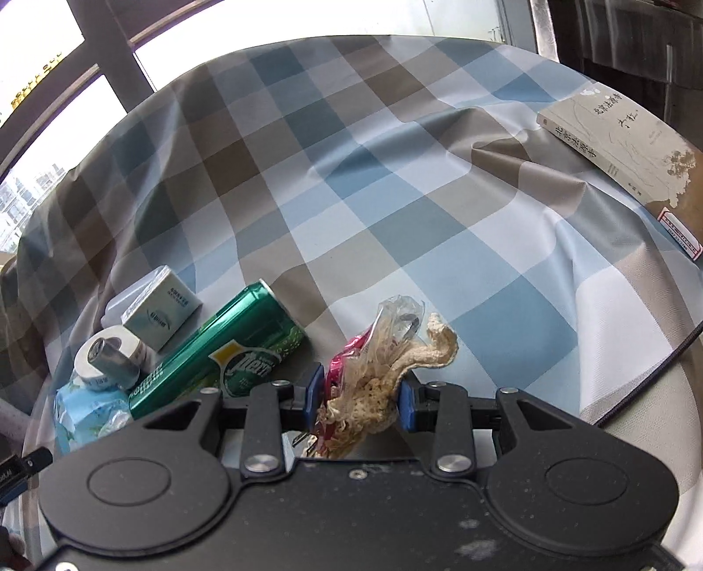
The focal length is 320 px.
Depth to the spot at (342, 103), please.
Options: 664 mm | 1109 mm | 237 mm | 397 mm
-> 397 mm
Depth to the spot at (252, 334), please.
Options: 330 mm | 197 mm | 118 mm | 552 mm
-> 197 mm
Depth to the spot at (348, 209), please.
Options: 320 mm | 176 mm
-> 320 mm
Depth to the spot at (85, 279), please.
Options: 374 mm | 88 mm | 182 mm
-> 374 mm
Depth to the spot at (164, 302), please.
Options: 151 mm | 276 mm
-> 276 mm
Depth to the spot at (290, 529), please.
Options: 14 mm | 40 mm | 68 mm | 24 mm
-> 40 mm
